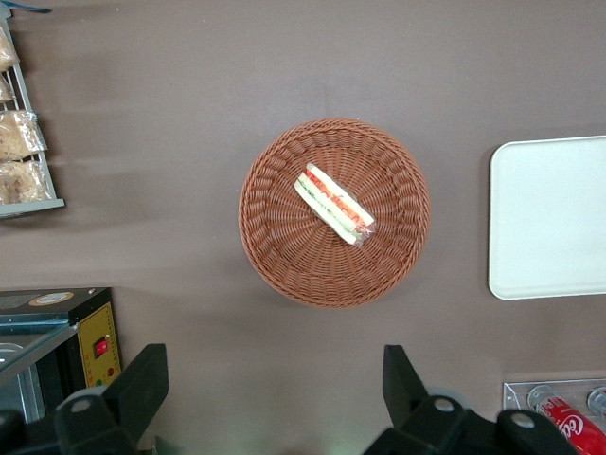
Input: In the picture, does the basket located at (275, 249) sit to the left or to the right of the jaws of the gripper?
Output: left
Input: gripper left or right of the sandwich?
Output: left
